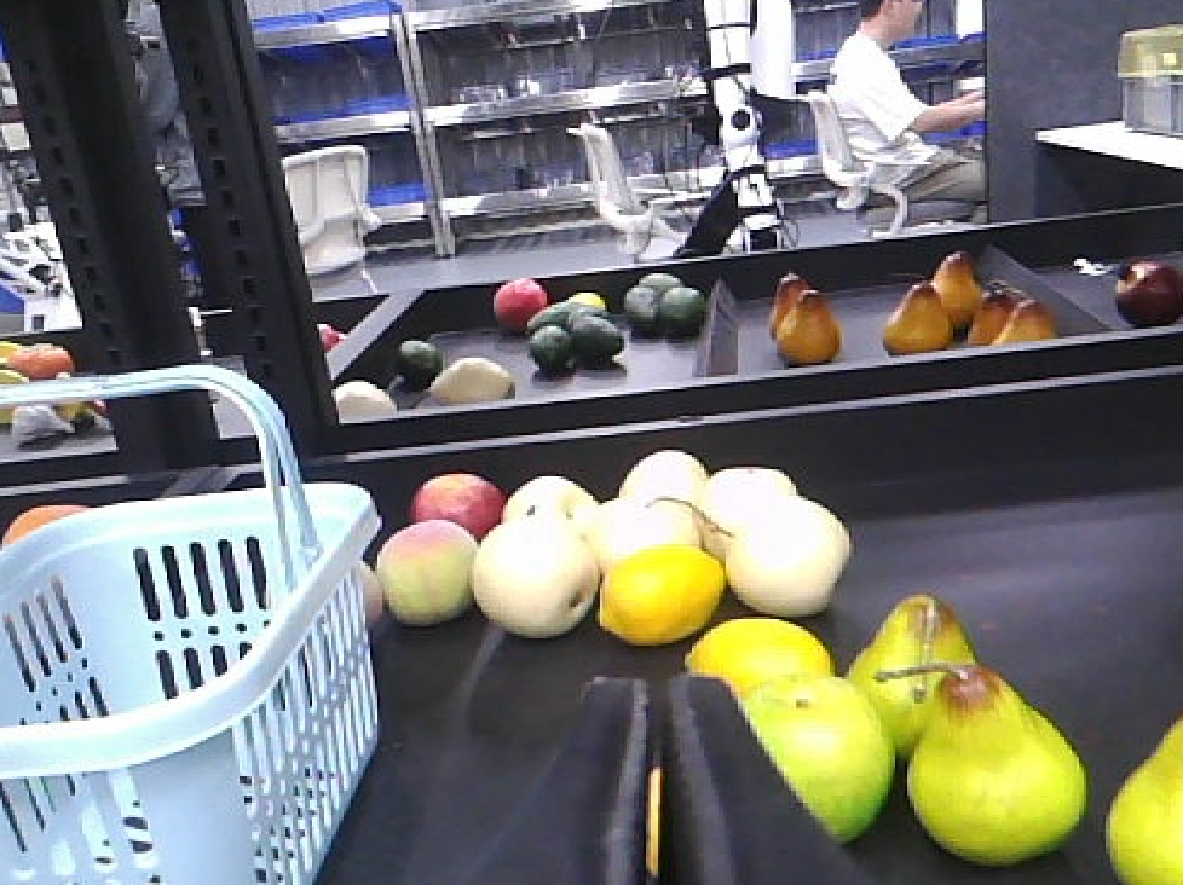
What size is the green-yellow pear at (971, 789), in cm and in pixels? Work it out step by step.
True size ≈ 7.2 cm
Edge pixels: (930, 831), (1044, 717)
Apparent size = √((1044 − 930)² + (831 − 717)²) = 161 px
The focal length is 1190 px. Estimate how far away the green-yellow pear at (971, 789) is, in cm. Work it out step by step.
Depth = focal length × true size / apparent size = 1190 × 7.2 / 161 = 53.2 cm
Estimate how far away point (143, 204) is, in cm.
105.9
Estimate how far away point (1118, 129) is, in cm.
298.0
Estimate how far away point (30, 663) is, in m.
0.643
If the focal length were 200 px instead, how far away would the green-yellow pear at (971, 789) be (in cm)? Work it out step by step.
Depth = focal length × true size / apparent size = 200 × 7.2 / 161 = 8.9 cm
